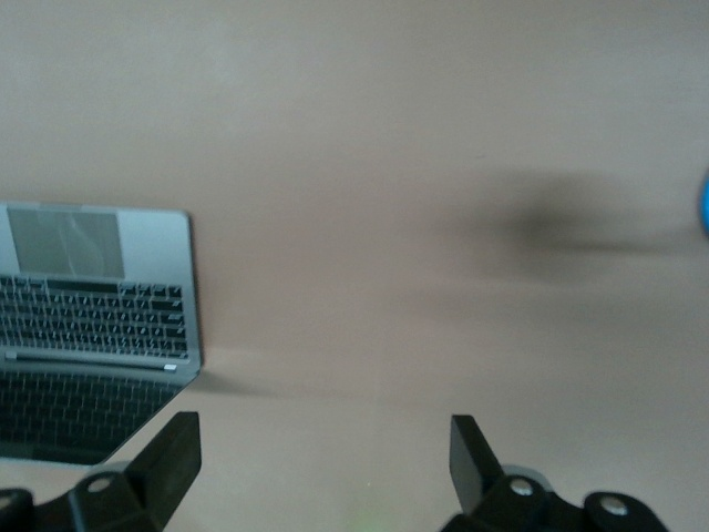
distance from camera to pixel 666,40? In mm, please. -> 416 millimetres
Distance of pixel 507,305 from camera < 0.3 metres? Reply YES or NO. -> NO
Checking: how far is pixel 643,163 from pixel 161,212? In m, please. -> 0.534 metres
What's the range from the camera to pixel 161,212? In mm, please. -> 492 millimetres
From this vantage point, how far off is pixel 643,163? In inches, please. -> 17.8 inches
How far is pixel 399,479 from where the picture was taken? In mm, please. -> 598 millimetres
